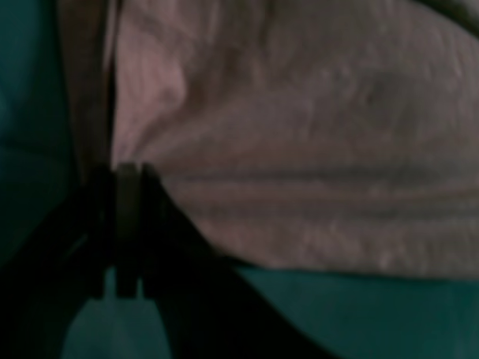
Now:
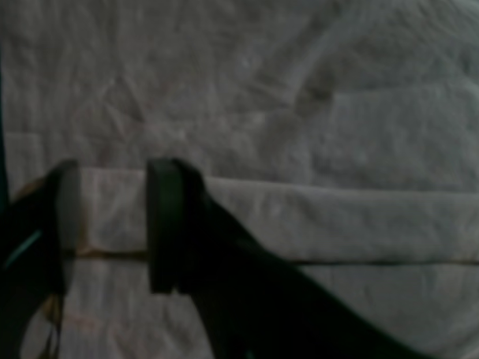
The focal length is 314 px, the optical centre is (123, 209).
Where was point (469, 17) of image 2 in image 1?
out of view
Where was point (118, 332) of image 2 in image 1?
out of view
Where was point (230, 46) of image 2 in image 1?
[340, 92]
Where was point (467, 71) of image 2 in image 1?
out of view
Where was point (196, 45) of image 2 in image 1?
[293, 85]
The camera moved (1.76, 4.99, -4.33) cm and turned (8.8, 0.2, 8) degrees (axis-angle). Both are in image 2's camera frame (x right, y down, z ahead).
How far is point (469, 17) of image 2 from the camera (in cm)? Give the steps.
Match in image 1: out of view, so can't triangulate
Depth ≈ 16.8 cm
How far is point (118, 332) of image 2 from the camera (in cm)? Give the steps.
Match in image 1: out of view, so can't triangulate
Depth ≈ 16.2 cm
